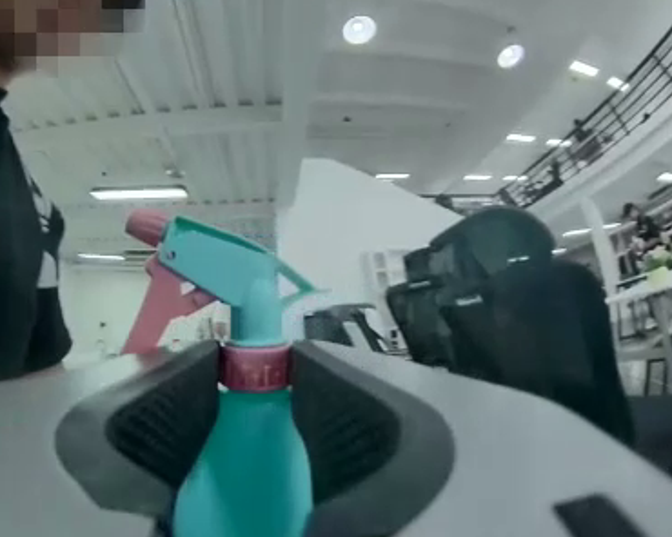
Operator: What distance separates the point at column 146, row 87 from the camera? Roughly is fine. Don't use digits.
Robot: One hundred forty centimetres
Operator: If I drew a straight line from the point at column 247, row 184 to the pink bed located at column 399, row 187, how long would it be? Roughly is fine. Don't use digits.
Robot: Can't see any pink bed
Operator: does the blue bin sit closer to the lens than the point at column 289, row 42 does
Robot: Not in the image
